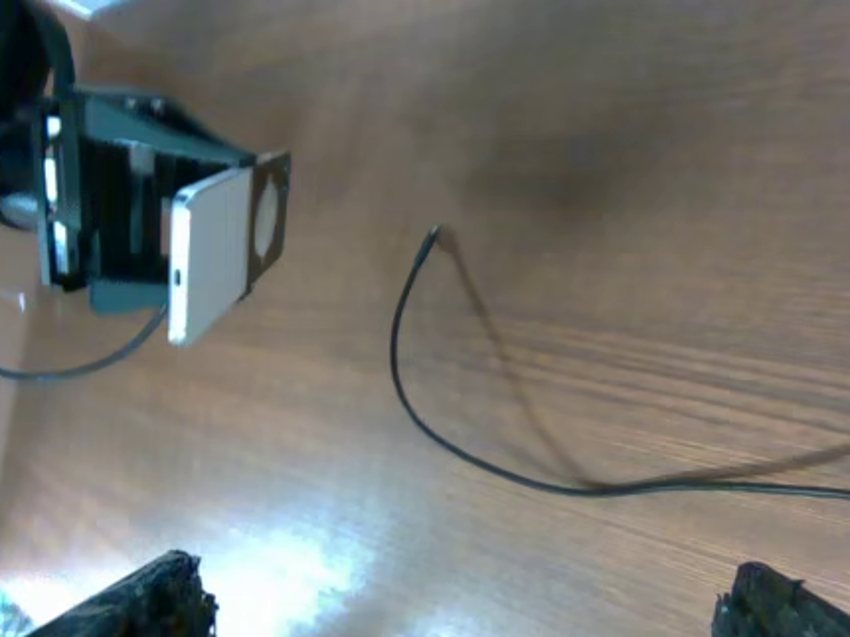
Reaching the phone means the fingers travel 0.121 m left, 0.005 m up and 0.243 m forward.
